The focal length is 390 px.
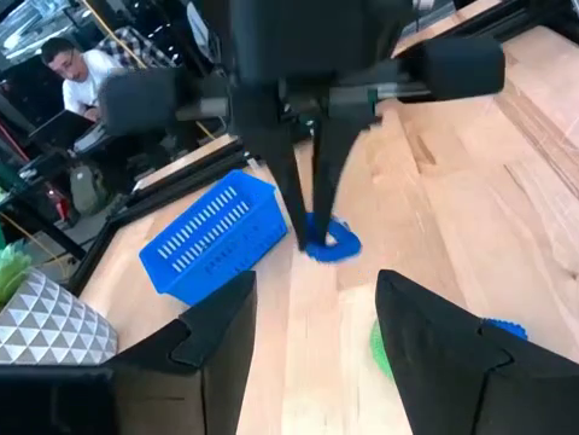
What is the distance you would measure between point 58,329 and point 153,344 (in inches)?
15.47

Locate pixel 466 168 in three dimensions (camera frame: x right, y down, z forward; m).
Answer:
(0.162, -0.045, 0.361)

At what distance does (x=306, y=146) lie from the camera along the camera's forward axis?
564 millimetres

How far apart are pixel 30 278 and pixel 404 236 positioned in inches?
14.40

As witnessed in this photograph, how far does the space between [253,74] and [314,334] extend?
23.2cm

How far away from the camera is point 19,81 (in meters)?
3.046

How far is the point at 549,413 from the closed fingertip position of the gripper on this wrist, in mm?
66

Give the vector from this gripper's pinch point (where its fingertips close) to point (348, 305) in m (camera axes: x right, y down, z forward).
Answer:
(0.039, 0.051, 0.208)

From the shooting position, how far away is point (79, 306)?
42.4cm

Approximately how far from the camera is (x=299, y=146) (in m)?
0.572

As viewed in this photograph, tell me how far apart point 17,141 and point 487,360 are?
384.3 cm

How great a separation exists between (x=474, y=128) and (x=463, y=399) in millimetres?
387

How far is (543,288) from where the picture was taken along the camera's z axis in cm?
24.5

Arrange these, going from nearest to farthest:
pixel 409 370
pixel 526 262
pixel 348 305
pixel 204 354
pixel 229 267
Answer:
pixel 204 354, pixel 409 370, pixel 526 262, pixel 348 305, pixel 229 267

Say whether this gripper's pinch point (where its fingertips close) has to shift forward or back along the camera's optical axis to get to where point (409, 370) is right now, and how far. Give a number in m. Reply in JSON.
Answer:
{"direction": "back", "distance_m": 0.024}

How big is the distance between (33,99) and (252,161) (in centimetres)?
332.9

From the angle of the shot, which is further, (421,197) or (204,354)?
(421,197)

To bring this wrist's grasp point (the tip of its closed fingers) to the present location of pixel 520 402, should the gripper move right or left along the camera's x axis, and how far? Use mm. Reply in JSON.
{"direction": "right", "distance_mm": 23}

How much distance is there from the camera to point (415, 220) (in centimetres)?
34.7

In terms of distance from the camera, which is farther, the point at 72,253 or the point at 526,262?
the point at 72,253

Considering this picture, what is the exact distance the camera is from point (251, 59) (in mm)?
131

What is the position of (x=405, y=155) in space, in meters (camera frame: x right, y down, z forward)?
(0.126, -0.068, 0.427)

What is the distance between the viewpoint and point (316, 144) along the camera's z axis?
0.203m

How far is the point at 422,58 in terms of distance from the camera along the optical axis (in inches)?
7.18

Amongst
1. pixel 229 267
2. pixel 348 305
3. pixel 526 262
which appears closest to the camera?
pixel 526 262

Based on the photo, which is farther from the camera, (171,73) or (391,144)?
(391,144)

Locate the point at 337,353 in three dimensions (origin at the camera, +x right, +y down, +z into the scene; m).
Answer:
(0.035, 0.101, 0.289)
